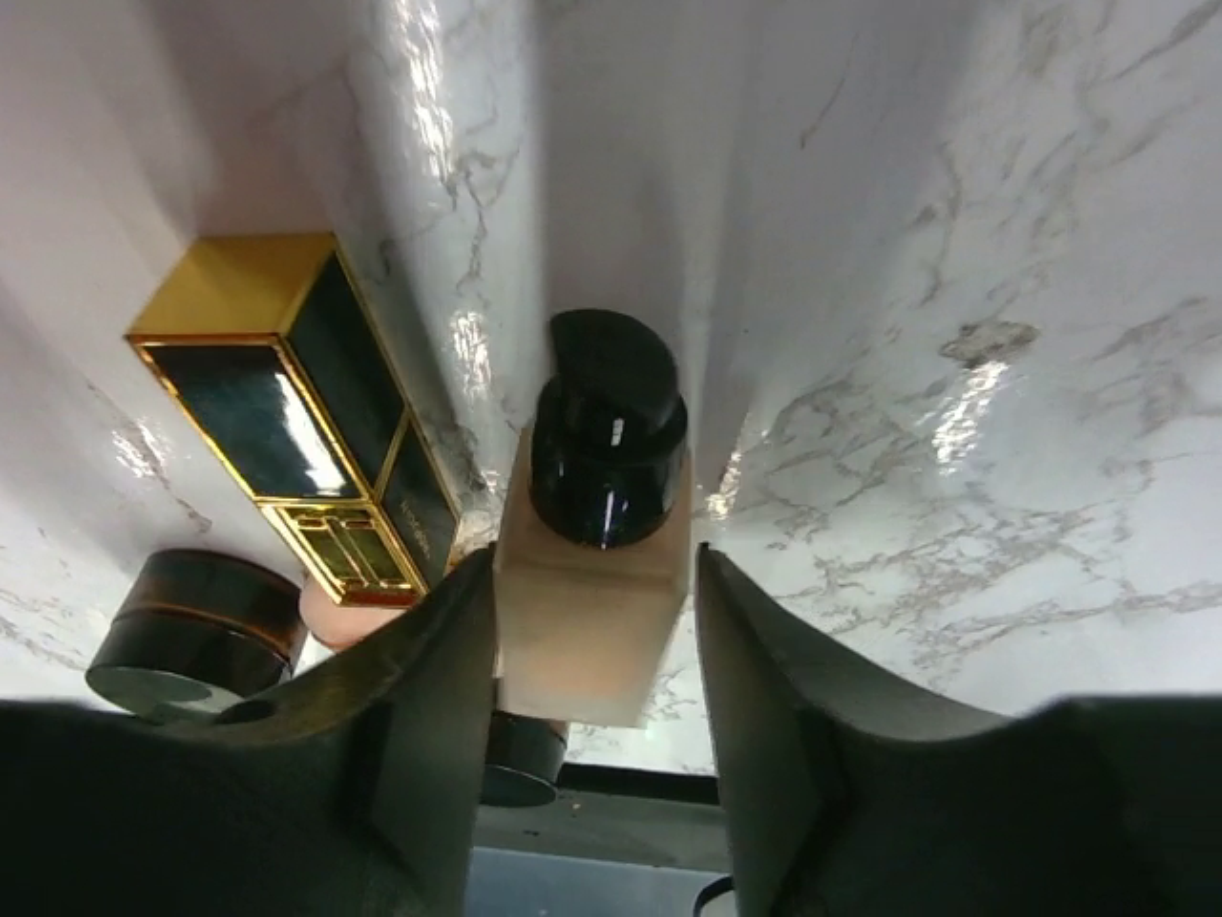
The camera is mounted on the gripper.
**Question:** If the beige foundation bottle seen at (x=589, y=619) and the round black jar traded places, would the beige foundation bottle seen at (x=589, y=619) end up to the left or right of the round black jar?
A: right
B: left
**Answer:** B

**Question:** After an up-down flip of the picture, where would the beige foundation bottle seen at (x=589, y=619) sit relative to the gold-black tube: right or left?
A: left
B: right
**Answer:** B

**Question:** Would an on-camera flash light the round black jar more strongly than the gold-black tube?
A: no
B: yes
**Answer:** A

**Question:** If y coordinates were measured upward from the bottom edge of the photo, which of the round black jar or the gold-black tube would have the smaller y?
A: the round black jar
B: the gold-black tube
**Answer:** A

**Question:** If this photo were flipped vertically, which side of the black cap seen at (x=608, y=457) would the round black jar appear on, right or left?
A: right
B: left
**Answer:** B

**Question:** Which of the gold-black tube or the round black jar could the wrist camera touch with a longer straight move?
A: the gold-black tube
B: the round black jar
**Answer:** B

